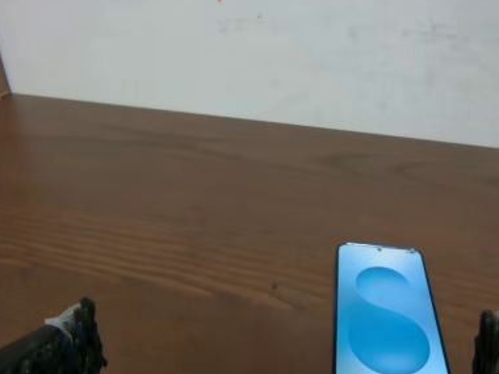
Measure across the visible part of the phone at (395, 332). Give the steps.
True size: about 7.4 cm
Opposite edges: (334, 331), (440, 334)
Apparent size = sqrt((440 - 334)^2 + (334 - 331)^2) = 106 px
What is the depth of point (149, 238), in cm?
38.4
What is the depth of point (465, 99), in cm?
56.8
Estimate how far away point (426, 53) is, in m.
0.547
